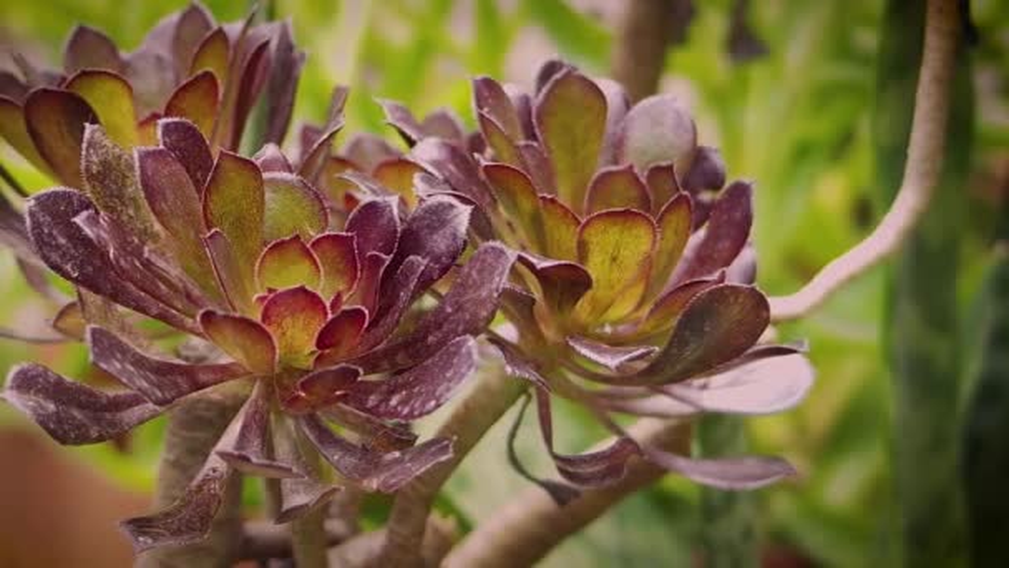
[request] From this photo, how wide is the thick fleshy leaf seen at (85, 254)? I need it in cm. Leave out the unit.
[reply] 2.2
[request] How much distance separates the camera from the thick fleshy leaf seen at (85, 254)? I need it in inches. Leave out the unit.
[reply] 19.5
